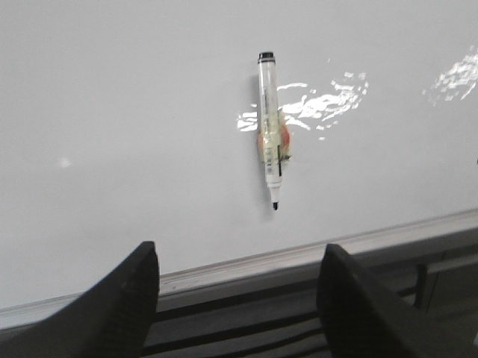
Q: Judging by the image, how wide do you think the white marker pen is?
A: Roughly 18mm.
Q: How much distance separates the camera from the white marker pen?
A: That's 320mm.
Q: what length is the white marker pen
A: around 138mm
